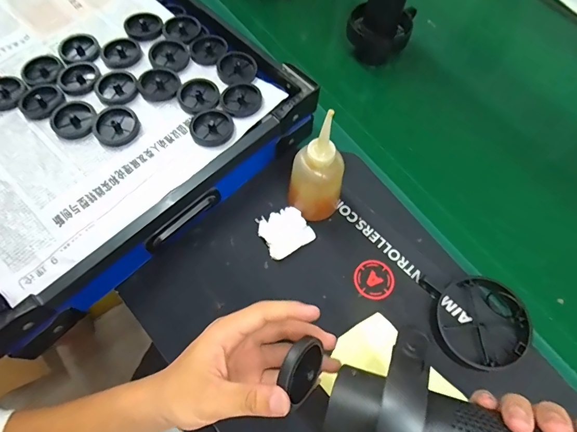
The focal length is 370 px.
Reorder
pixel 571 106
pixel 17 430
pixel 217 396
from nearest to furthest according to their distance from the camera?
pixel 217 396 < pixel 17 430 < pixel 571 106

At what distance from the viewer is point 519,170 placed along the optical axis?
70.3cm

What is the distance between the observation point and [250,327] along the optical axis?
291 millimetres

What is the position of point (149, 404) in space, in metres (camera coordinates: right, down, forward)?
(-0.104, 0.142, 0.281)

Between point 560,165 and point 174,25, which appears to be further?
point 560,165

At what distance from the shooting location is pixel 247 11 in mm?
802

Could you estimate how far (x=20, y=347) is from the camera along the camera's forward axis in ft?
1.259

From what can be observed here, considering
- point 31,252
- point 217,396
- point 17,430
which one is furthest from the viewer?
point 31,252

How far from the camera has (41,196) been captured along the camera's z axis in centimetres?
43.8

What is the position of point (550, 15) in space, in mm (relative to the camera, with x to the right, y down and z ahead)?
(482, -369, 686)

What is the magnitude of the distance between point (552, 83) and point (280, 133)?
0.535 m

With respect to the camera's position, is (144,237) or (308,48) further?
(308,48)

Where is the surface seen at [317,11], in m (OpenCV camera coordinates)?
(0.106, -0.739, 1.343)

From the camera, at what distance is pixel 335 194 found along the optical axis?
449 millimetres

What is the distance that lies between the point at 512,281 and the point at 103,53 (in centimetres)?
65.8

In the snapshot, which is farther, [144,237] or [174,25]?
[174,25]

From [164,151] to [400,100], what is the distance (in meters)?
0.457

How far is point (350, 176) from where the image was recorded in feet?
1.703

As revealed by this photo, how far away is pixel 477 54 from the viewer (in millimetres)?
675

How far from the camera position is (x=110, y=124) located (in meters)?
0.477

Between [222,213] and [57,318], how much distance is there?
0.706 ft

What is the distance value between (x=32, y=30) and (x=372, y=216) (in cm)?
60.9

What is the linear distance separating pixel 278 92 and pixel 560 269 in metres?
0.580
